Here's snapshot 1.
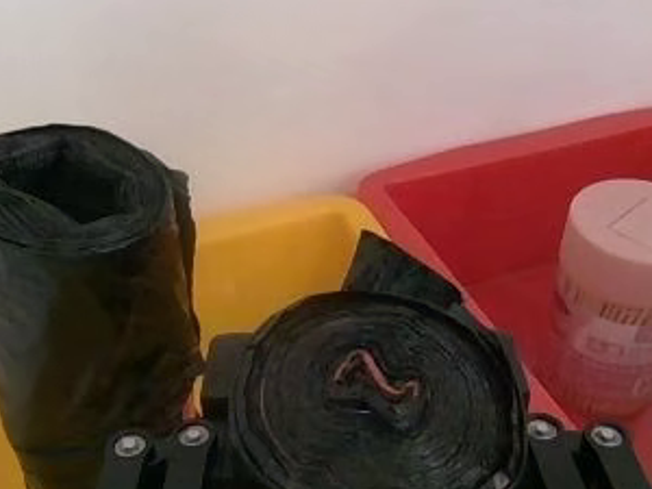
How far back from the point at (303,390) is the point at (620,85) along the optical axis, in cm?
The point at (620,85) is farther by 24.6 centimeters.
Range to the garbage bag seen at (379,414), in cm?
About 14.1 centimeters.
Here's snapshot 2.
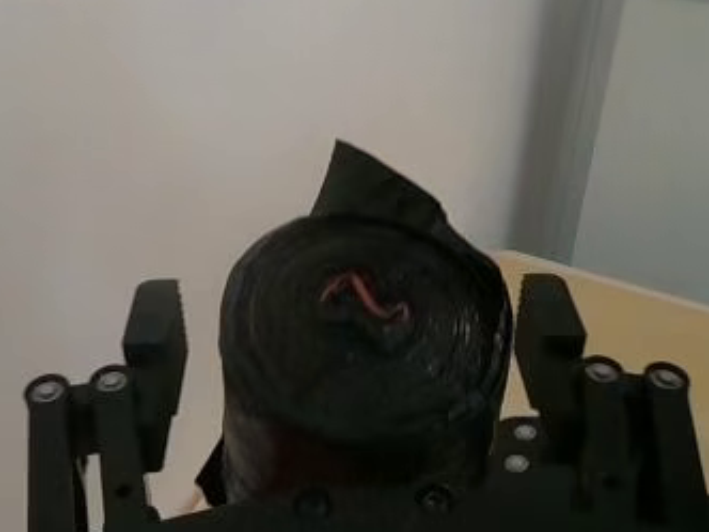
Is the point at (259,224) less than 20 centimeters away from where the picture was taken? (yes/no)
no
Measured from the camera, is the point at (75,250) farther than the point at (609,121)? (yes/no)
no
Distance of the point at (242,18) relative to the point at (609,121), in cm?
It comes to 69.3 centimeters.
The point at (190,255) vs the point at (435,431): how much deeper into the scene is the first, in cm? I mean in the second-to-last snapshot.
Approximately 6.4 centimeters.
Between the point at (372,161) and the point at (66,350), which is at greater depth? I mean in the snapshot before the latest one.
The point at (372,161), by depth.
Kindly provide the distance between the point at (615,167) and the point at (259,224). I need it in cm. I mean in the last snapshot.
Around 65.7 centimeters, point to point.
